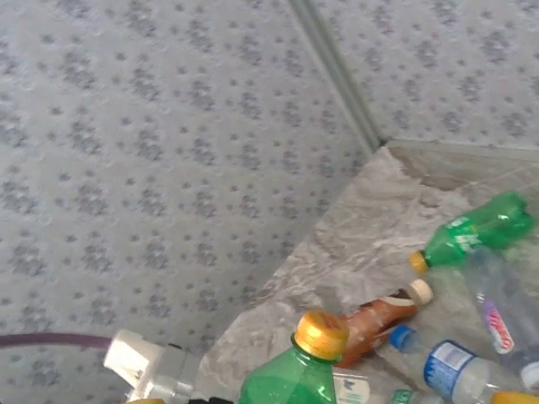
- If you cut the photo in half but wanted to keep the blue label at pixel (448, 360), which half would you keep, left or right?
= right
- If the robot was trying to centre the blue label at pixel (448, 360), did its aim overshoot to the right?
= no
